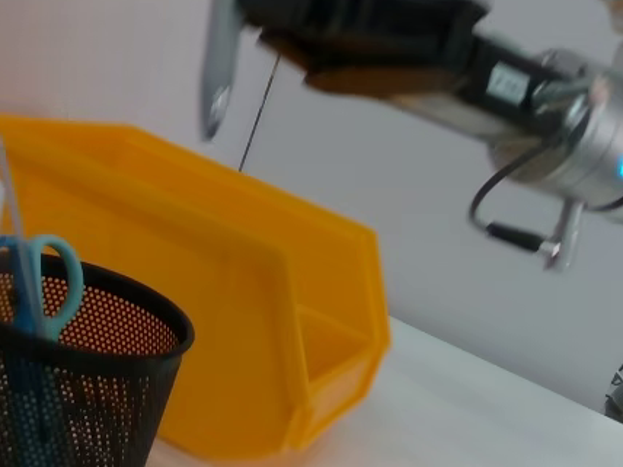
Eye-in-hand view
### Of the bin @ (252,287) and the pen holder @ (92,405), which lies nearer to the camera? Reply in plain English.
Of the bin @ (252,287) and the pen holder @ (92,405), the camera is closer to the pen holder.

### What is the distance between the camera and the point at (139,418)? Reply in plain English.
From the look of it, the point at (139,418) is 29.7 cm from the camera.

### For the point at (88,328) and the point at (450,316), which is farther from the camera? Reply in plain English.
Between the point at (88,328) and the point at (450,316), the object deeper in the scene is the point at (450,316).

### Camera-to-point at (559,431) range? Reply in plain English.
Measured from the camera, the point at (559,431) is 68.1 cm away.

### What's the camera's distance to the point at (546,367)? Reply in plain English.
Looking through the camera, the point at (546,367) is about 81.3 cm away.

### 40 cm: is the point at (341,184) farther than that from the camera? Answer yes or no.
yes

